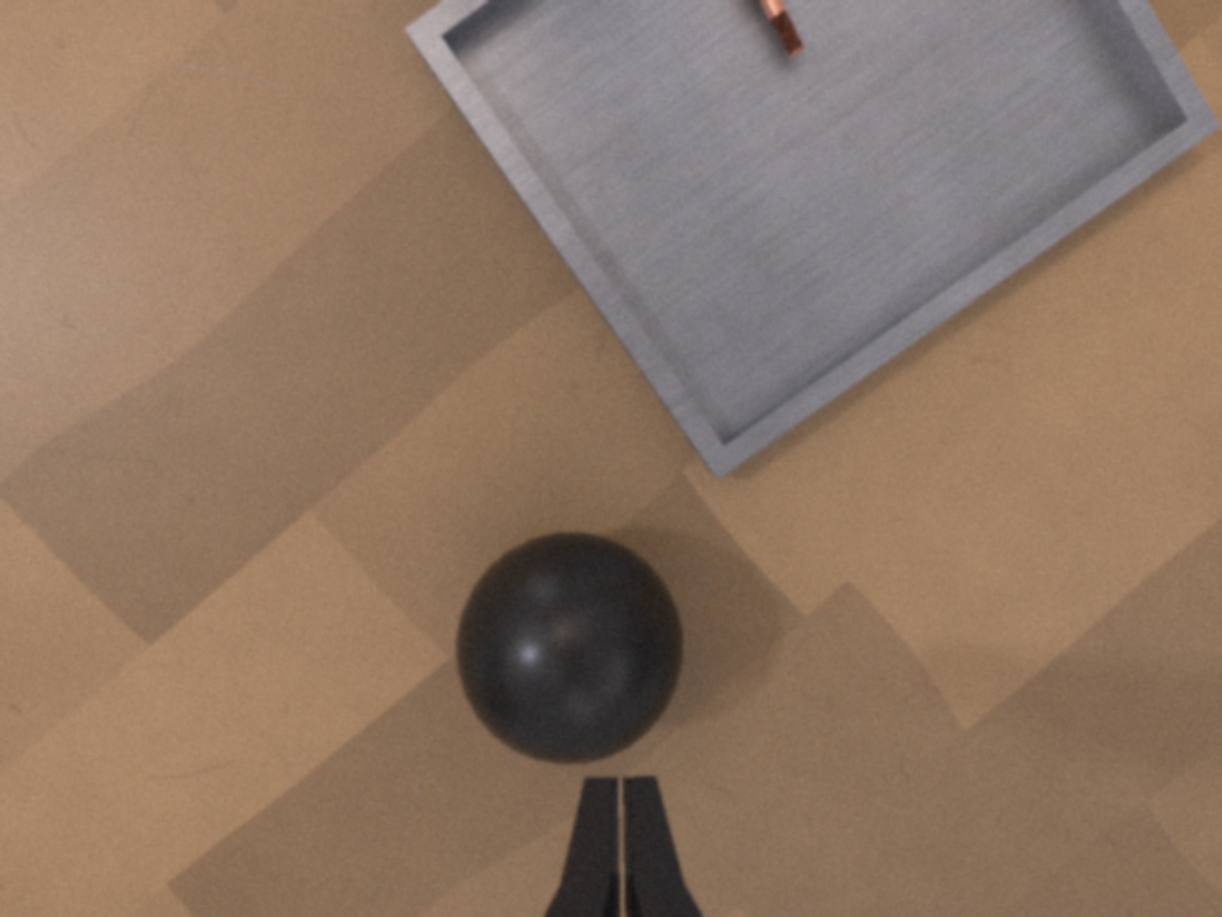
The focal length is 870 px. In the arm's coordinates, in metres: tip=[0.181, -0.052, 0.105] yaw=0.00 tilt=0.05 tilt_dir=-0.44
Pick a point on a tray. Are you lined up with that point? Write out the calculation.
Tray: at (804, 170)
Going straight down, the gripper lands at: (606, 682)
Offset right in the picture ≈ 0.057 m
Offset up in the picture ≈ 0.120 m
Picture right, in the arm's axes = (cos(yaw), sin(yaw)) = (cos(0.00), sin(0.00)) = (1.000, 0.000)
Picture up, in the arm's axes = (-sin(yaw), cos(yaw)) = (0.000, 1.000)
Move = offset right * picture right + offset up * picture up = 0.057 * (1.000, 0.000) + 0.120 * (0.000, 1.000) = (0.057, 0.120) m
Goal = tip + move = (0.181, -0.052) + (0.057, 0.120) = (0.238, 0.068) m
Length of the move = sqrt(0.057^2 + 0.120^2) = 0.133 m
Lined up (within 0.02 m)? 0.133 >= 0.02, so no
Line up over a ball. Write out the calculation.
Ball: at (569, 648)
Going straight down, the gripper lands at: (606, 682)
Offset right in the picture ≈ -0.008 m
Offset up in the picture ≈ 0.008 m
Picture right, in the arm's axes = (cos(yaw), sin(yaw)) = (cos(0.00), sin(0.00)) = (1.000, 0.000)
Picture up, in the arm's axes = (-sin(yaw), cos(yaw)) = (0.000, 1.000)
Move = offset right * picture right + offset up * picture up = -0.008 * (1.000, 0.000) + 0.008 * (0.000, 1.000) = (-0.008, 0.008) m
Goal = tip + move = (0.181, -0.052) + (-0.008, 0.008) = (0.173, -0.044) m
Length of the move = sqrt((-0.008)^2 + 0.008^2) = 0.011 m
Lined up already (within 0.02 m)? 0.011 < 0.02, so yes
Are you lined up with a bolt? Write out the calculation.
Bolt: at (783, 27)
Going straight down, the gripper lands at: (606, 682)
Offset right in the picture ≈ 0.049 m
Offset up in the picture ≈ 0.154 m
Picture right, in the arm's axes = (cos(yaw), sin(yaw)) = (cos(0.00), sin(0.00)) = (1.000, 0.000)
Picture up, in the arm's axes = (-sin(yaw), cos(yaw)) = (0.000, 1.000)
Move = offset right * picture right + offset up * picture up = 0.049 * (1.000, 0.000) + 0.154 * (0.000, 1.000) = (0.049, 0.154) m
Goal = tip + move = (0.181, -0.052) + (0.049, 0.154) = (0.230, 0.102) m
Length of the move = sqrt(0.049^2 + 0.154^2) = 0.162 m
Lined up (within 0.02 m)? 0.162 >= 0.02, so no
